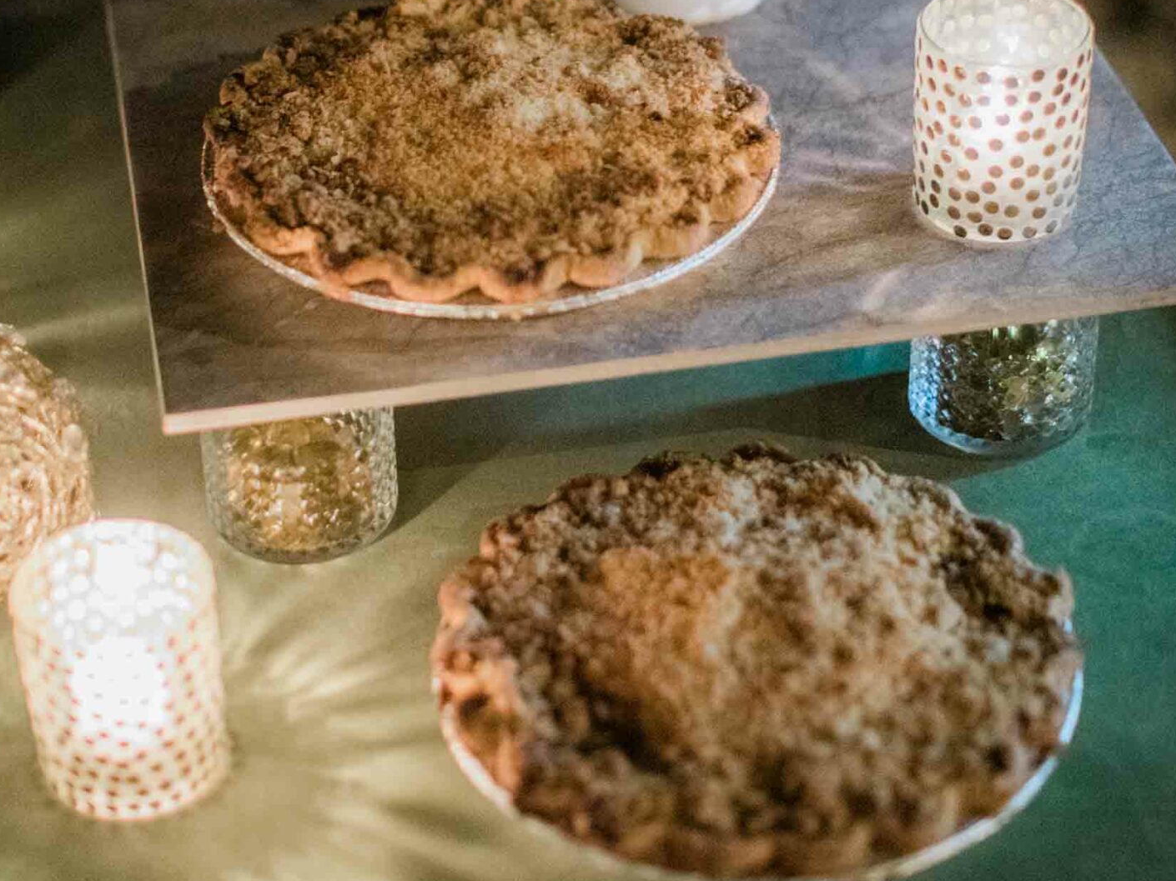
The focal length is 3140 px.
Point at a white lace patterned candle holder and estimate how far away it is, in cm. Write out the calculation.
Location: (122, 670)
Opposite edges: (103, 523), (143, 819)
Size in the image = sqrt((143 - 103)^2 + (819 - 523)^2) = 299 px
True size: about 11.3 cm
Depth = focal length * true size / size in the image = 3140 * 11.3 / 299 = 118.7 cm
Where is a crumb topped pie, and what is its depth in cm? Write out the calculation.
Location: (754, 662)
Opposite edges: (434, 655), (1074, 668)
Size in the image = sqrt((1074 - 434)^2 + (668 - 655)^2) = 640 px
True size: about 24.0 cm
Depth = focal length * true size / size in the image = 3140 * 24.0 / 640 = 117.8 cm
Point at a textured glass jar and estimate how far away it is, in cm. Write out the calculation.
Location: (304, 484)
Opposite edges: (208, 499), (395, 468)
Size in the image = sqrt((395 - 208)^2 + (499 - 468)^2) = 190 px
True size: about 7.9 cm
Depth = focal length * true size / size in the image = 3140 * 7.9 / 190 = 130.6 cm
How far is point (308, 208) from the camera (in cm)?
127.3
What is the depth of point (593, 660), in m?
1.177
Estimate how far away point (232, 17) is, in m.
1.480
